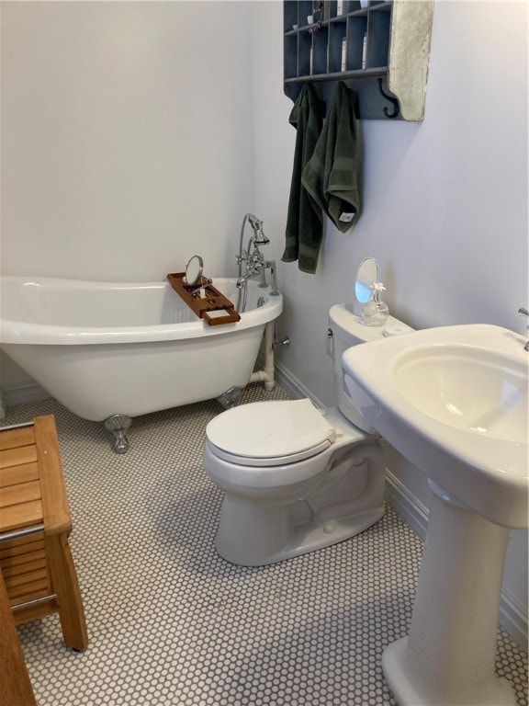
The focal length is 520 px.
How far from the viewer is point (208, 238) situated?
8.98 feet

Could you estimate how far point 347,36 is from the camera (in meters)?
1.54

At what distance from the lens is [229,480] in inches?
61.6

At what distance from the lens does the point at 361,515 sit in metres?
1.87

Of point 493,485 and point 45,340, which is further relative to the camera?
point 45,340

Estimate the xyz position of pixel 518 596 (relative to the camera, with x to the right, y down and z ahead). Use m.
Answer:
(0.69, 0.66, 1.42)

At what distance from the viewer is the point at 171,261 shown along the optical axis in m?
2.71

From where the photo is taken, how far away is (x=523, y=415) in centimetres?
110

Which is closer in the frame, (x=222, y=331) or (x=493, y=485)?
(x=493, y=485)

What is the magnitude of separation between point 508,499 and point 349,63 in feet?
4.42

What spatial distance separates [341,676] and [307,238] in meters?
1.49

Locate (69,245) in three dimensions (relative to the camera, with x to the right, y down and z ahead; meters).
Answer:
(-0.93, -0.51, 2.50)

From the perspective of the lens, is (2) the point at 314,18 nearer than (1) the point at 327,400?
Yes

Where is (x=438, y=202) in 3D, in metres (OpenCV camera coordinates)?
(0.49, -0.43, 1.48)

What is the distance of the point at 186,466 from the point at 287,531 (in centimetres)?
62

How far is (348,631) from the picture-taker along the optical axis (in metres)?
1.49

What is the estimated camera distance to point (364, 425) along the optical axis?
1.71 meters

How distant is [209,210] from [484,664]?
222 cm

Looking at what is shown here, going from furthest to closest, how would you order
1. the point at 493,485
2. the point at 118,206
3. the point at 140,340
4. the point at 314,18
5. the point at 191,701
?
1. the point at 118,206
2. the point at 140,340
3. the point at 314,18
4. the point at 191,701
5. the point at 493,485

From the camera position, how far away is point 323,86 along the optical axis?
192 centimetres

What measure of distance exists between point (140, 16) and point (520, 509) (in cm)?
245

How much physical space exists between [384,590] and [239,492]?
550mm

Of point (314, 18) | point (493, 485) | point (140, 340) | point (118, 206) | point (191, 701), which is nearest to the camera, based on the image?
point (493, 485)
